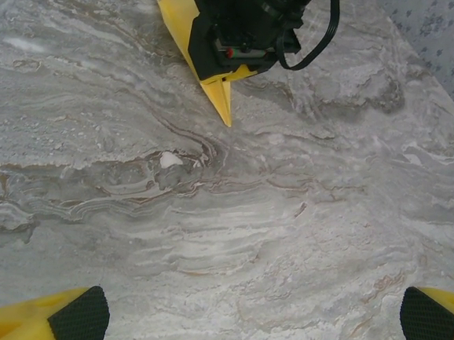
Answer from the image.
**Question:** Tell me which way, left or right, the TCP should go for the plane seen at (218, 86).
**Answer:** Left

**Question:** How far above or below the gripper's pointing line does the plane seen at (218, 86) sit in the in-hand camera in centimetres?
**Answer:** 2.6 cm up

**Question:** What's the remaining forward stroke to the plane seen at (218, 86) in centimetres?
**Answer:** 29.3 cm

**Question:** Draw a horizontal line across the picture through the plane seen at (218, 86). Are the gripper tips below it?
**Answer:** Yes

